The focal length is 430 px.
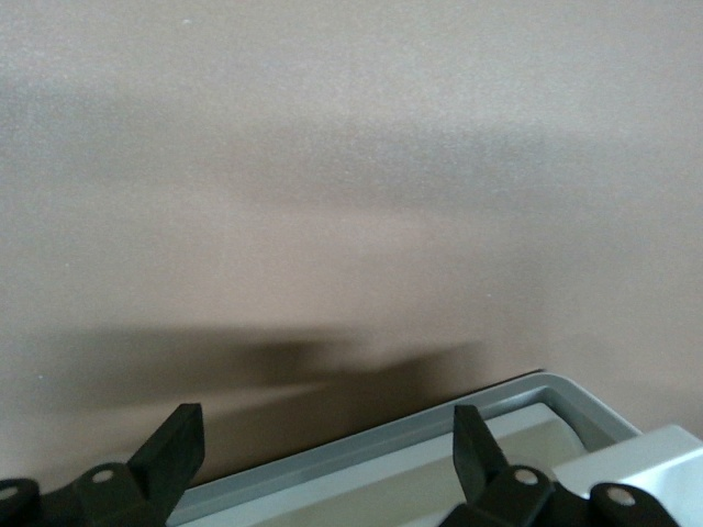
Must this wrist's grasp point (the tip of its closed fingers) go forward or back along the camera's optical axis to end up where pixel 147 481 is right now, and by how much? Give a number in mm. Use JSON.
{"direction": "back", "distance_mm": 51}

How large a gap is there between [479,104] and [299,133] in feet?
0.247

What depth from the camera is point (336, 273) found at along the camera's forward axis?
7.22 inches

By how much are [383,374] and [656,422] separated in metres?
0.194

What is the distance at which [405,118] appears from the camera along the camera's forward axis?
6.65 inches

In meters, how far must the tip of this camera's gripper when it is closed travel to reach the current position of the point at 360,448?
0.050

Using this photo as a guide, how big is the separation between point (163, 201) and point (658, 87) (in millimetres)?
220

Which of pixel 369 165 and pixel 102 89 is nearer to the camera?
pixel 102 89

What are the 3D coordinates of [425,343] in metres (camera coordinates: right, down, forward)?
(0.034, 0.036, 0.206)

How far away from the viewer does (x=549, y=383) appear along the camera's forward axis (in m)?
0.218

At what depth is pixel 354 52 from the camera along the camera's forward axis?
6.16 inches

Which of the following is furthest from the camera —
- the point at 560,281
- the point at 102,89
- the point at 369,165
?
the point at 560,281

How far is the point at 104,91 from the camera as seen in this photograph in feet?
0.466

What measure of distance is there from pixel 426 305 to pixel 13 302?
0.166 metres

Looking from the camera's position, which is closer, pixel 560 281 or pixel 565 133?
pixel 565 133

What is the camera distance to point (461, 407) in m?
0.147

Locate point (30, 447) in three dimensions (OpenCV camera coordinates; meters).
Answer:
(-0.135, 0.074, 0.175)

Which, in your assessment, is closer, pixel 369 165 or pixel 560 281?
pixel 369 165

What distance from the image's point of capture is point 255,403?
0.637 feet

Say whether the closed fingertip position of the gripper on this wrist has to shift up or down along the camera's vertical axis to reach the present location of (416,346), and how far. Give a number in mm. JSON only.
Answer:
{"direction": "up", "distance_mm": 24}

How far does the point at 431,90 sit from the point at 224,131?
0.267 ft

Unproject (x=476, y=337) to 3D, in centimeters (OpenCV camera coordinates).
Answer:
(6.1, 3.5, 21.3)

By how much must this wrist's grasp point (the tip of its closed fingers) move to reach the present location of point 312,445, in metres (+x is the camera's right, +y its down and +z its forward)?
(-0.011, 0.025, 0.046)

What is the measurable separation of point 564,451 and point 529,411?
0.074 ft

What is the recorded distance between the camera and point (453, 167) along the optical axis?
180 mm

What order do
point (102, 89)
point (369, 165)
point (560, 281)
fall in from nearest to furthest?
point (102, 89)
point (369, 165)
point (560, 281)

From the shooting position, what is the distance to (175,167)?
0.155m
